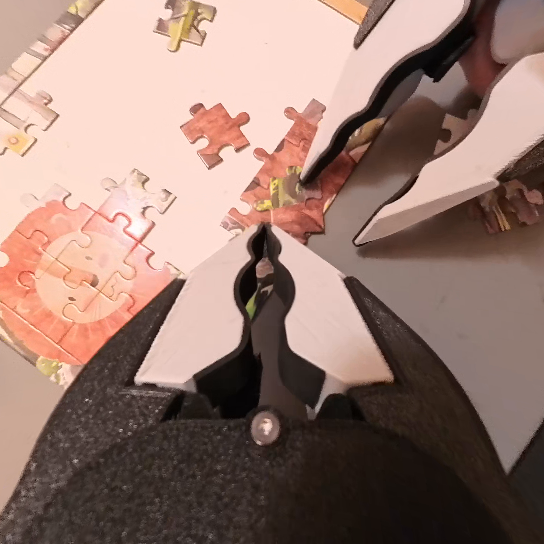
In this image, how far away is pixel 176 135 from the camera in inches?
6.39

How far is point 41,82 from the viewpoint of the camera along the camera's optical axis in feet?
0.53

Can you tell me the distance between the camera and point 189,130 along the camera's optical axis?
163 millimetres

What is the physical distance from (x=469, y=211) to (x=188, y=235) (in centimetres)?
17.1

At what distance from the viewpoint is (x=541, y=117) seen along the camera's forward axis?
0.09m

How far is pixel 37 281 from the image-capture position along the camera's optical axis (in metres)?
0.15

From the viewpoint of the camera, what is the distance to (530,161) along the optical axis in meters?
0.09

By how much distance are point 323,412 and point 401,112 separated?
0.19 m

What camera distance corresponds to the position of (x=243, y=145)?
163 millimetres

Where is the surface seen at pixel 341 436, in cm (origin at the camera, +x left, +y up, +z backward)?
(-1.3, -3.0, -5.3)

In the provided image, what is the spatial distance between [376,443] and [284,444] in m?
0.02

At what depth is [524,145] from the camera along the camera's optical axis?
0.300ft

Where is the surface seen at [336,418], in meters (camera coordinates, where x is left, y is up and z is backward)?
(-0.013, -0.030, -0.059)

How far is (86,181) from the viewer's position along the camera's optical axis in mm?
158

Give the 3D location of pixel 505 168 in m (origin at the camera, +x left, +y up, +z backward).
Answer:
(-0.084, 0.038, -0.096)

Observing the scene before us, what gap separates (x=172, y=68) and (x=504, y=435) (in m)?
0.29

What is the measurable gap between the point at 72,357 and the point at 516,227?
0.873ft
